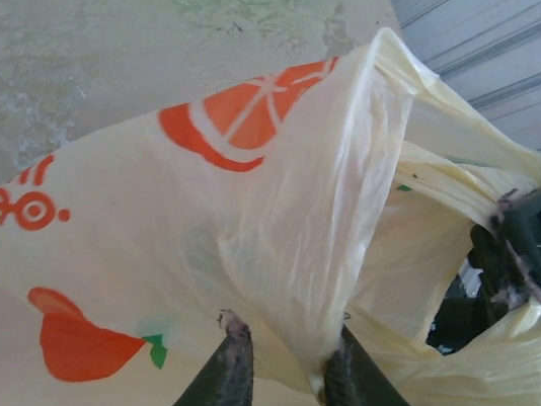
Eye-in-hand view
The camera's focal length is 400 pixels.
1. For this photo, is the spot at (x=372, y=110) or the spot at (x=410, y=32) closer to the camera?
The spot at (x=372, y=110).
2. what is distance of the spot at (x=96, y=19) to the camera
30.4 cm.
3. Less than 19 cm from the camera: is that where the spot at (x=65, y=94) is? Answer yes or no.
No.
